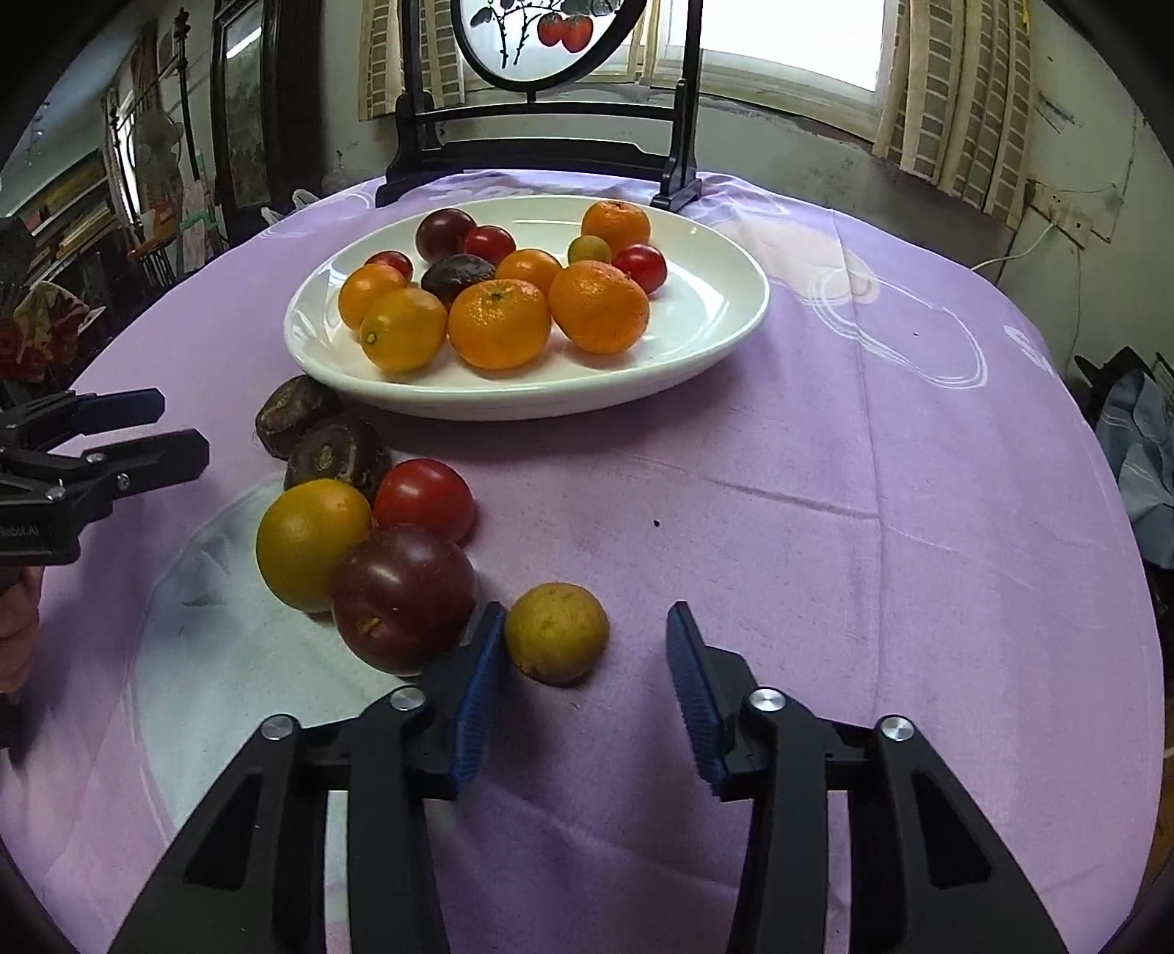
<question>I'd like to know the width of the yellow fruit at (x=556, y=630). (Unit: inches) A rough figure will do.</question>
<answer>I'd put it at 1 inch.</answer>
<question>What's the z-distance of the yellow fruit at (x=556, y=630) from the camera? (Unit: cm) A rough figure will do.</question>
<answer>The yellow fruit at (x=556, y=630) sits about 10 centimetres away.</answer>
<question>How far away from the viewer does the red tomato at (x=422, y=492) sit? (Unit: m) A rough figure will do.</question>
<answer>Looks like 0.13 metres.</answer>
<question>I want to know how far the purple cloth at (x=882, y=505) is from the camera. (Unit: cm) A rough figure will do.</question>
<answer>It's 15 centimetres away.</answer>
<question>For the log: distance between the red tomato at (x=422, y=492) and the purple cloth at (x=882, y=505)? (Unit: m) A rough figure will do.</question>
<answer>About 0.17 metres apart.</answer>
